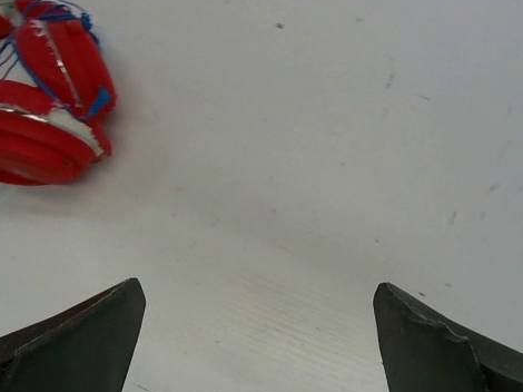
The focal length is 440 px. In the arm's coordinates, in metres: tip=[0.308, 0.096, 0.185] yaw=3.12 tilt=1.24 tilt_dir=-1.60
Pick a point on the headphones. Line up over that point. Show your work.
Headphones: at (15, 94)
Going straight down, the gripper lands at: (262, 352)
Offset right in the picture: about -0.163 m
Offset up in the picture: about 0.154 m
Picture right, in the arm's axes = (cos(yaw), sin(yaw)) = (cos(3.12), sin(3.12)) = (-1.000, 0.022)
Picture up, in the arm's axes = (-sin(yaw), cos(yaw)) = (-0.022, -1.000)
Move = offset right * picture right + offset up * picture up = -0.163 * (-1.000, 0.022) + 0.154 * (-0.022, -1.000) = (0.160, -0.158) m
New position = tip + move = (0.308, 0.096) + (0.160, -0.158) = (0.468, -0.062) m
Distance to move = sqrt(0.160^2 + (-0.158)^2) = 0.225 m
Lined up before moving (within 0.02 m)? 0.225 >= 0.02, so no
